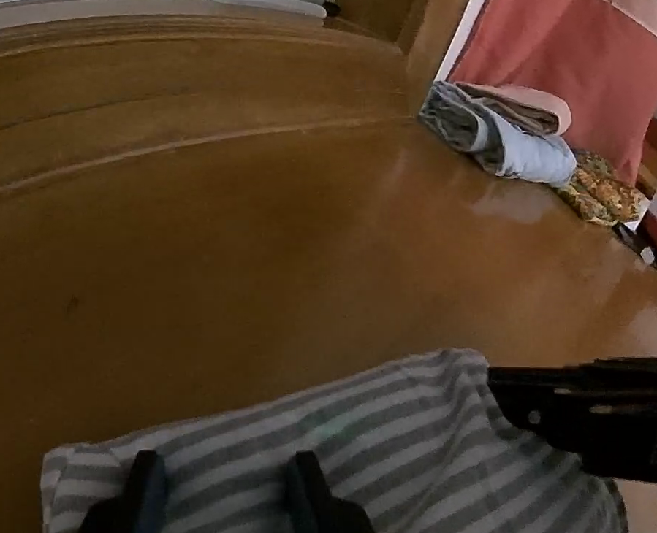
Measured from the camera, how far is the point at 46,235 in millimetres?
178

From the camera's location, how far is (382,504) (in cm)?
12.5

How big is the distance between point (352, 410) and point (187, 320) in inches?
2.97

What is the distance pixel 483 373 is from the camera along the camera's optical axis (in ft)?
0.571

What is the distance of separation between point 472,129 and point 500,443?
17.18 inches

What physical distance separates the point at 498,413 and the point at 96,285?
173 millimetres

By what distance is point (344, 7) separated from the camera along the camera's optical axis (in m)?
0.448

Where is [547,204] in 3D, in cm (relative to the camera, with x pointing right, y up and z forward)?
(27.6, 8.6, 51.1)

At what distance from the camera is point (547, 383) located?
0.165 meters

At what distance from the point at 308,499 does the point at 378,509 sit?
1.41 inches

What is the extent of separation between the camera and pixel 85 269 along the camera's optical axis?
172 mm

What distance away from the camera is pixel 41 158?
0.197 m

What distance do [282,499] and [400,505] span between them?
0.039 m

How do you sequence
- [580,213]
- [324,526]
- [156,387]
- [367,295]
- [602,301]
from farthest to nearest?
[580,213] > [602,301] > [367,295] > [156,387] > [324,526]

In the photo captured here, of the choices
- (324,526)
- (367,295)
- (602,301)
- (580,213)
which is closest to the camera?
(324,526)

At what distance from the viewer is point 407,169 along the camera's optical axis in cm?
38.5

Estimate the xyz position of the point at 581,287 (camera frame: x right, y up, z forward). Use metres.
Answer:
(0.241, -0.008, 0.376)

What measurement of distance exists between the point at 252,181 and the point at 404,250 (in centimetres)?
10.2

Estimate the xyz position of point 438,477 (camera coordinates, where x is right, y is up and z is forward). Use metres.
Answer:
(0.040, -0.068, 0.137)

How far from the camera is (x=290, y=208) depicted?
10.31 inches

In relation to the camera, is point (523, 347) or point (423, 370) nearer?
point (423, 370)

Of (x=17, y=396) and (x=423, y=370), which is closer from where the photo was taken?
(x=17, y=396)

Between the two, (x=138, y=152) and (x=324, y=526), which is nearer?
(x=324, y=526)
